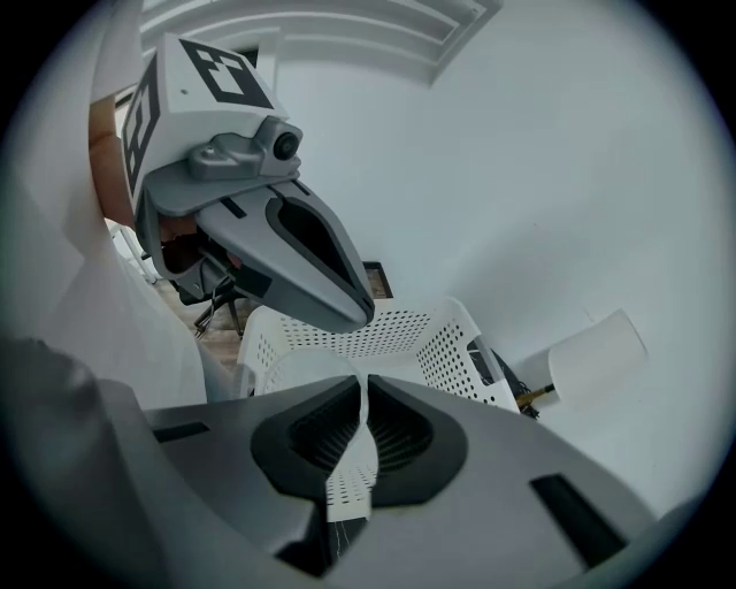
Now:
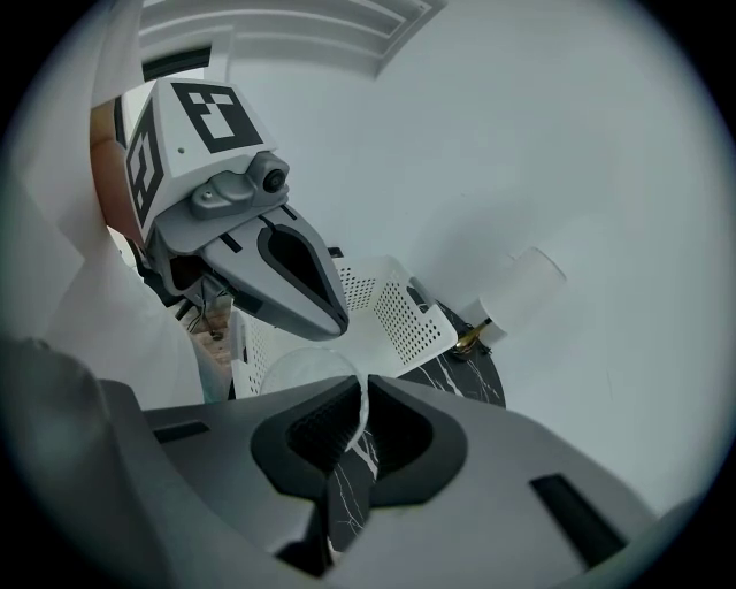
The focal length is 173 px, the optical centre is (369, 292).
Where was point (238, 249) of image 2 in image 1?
moved
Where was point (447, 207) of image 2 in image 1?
[515, 236]
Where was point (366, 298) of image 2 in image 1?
[411, 340]
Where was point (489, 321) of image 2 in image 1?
[550, 388]
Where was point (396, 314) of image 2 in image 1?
[446, 371]
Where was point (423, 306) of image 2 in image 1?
[487, 375]
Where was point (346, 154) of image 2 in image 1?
[398, 166]
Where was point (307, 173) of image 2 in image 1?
[356, 182]
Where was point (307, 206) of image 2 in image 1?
[353, 217]
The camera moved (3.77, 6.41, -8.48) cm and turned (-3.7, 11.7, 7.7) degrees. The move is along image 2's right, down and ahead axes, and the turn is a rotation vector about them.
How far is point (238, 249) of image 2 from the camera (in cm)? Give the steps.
Same point in image 1: it moved, so can't triangulate
Depth by eye: about 8.8 cm
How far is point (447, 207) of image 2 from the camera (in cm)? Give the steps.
Same point in image 1: (515, 236)
Lens distortion: too large to triangulate
Depth by eye: about 60.7 cm
